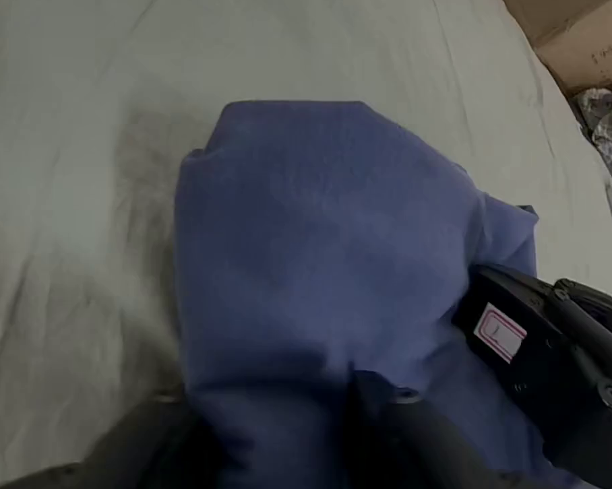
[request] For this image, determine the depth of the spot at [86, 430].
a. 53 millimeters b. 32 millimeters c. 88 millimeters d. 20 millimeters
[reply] c.
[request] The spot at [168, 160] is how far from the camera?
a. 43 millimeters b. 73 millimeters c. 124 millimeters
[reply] c.
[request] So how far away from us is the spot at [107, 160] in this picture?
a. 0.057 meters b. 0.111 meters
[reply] b.
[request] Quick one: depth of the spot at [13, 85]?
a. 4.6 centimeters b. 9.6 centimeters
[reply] b.
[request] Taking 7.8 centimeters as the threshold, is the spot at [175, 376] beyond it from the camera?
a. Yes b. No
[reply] a.
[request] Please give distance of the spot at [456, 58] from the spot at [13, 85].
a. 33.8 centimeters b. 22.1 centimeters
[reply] a.
